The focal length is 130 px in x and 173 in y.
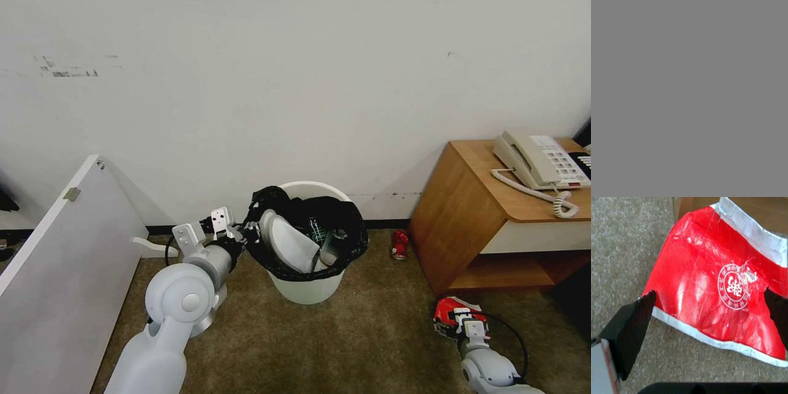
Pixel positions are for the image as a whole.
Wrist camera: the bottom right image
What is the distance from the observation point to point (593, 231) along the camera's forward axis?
5.84 inches

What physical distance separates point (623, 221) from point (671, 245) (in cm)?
7.1

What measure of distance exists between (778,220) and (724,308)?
0.17m

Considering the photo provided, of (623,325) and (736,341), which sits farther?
(736,341)

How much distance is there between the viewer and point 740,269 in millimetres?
141

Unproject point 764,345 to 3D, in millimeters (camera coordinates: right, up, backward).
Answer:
(82, -41, -137)

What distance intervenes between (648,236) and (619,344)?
0.12 metres

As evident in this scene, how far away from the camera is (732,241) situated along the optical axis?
0.460 ft

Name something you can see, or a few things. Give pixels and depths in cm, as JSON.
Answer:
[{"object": "red packet", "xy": [711, 290], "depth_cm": 13.0}]

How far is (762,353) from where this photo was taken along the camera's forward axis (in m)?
0.14

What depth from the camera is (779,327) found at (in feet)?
0.32

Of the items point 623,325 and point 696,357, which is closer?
point 623,325

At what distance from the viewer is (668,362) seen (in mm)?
136

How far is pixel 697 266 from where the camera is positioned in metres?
0.13

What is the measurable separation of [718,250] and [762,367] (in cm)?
12.2

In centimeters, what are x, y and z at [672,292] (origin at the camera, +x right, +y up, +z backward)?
(-1.6, 0.2, -12.7)

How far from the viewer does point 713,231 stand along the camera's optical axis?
0.14 m
